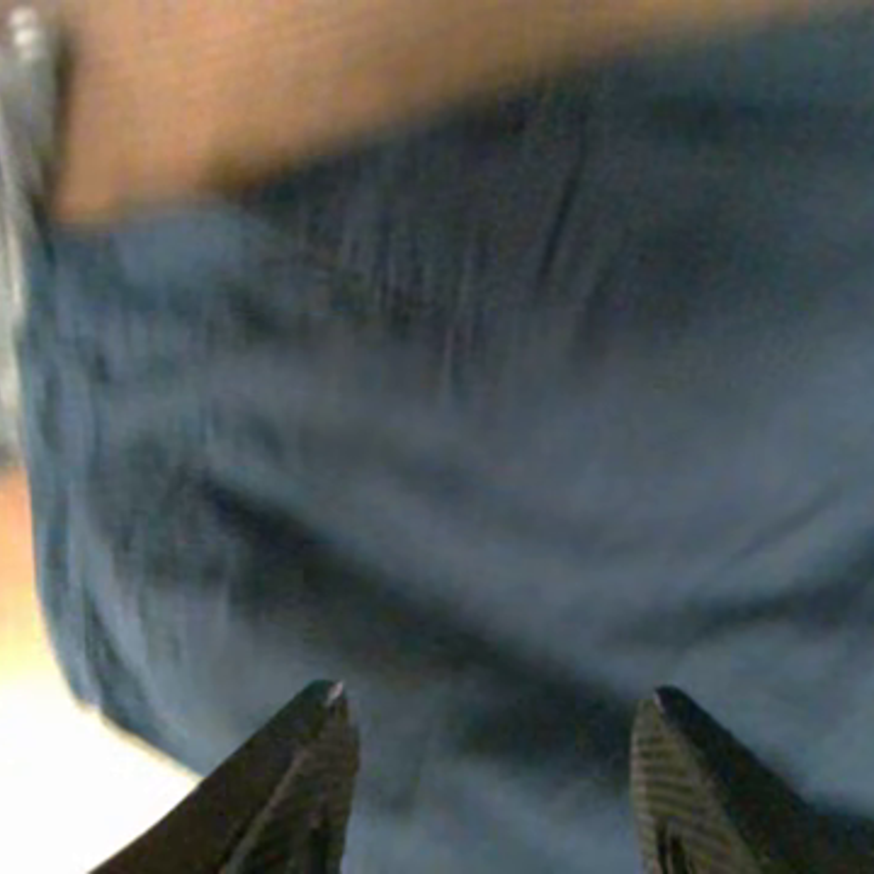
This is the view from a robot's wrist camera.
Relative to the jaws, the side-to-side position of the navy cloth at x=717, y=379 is 6 cm to the right.
